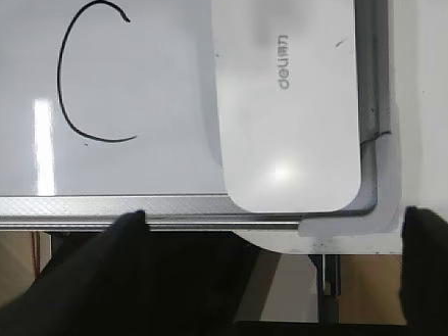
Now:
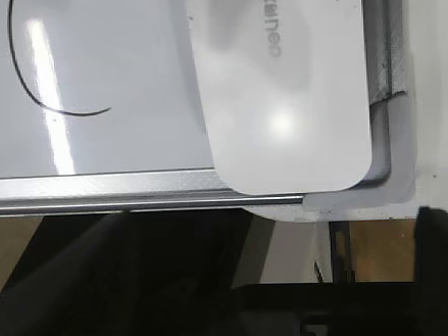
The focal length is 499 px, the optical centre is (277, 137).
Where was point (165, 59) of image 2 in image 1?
[188, 96]
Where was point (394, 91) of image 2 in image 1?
[381, 131]
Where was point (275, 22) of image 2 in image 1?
[285, 61]
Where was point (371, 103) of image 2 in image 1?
[362, 141]
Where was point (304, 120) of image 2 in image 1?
[305, 144]
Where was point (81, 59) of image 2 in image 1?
[116, 93]
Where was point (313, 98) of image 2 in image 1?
[313, 126]
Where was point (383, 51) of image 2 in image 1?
[372, 97]
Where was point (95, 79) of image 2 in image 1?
[126, 110]
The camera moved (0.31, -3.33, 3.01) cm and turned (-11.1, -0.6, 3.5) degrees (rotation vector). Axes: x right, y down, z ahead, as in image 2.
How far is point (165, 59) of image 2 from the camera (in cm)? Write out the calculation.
In image 1: (188, 96)
Lens distortion: small
With the camera's turn undone = (188, 96) rotated by (11.1, 0.6, -3.5) degrees = (185, 2)
Parallax in y = 2 − 59 = -57 px
Pixels from centre = 2 − 137 = -135 px
Depth = (focal length × move down − pixels from centre × move ahead) / parallax = (499 × (-3.33) − (-135) × 3.01) / (-57) = (-1661.67 − (-406.35)) / (-57) = -1255.32 / (-57) = 22.0 cm
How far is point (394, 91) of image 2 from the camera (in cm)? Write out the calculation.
In image 1: (381, 131)
Lens distortion: small
With the camera's turn undone = (381, 131) rotated by (11.1, 0.6, -3.5) degrees = (385, 26)
Parallax in y = 26 − 91 = -65 px
Pixels from centre = 26 − 137 = -111 px
Depth = (focal length × move down − pixels from centre × move ahead) / parallax = (499 × (-3.33) − (-111) × 3.01) / (-65) = (-1661.67 − (-334.11)) / (-65) = -1327.56 / (-65) = 20.4 cm
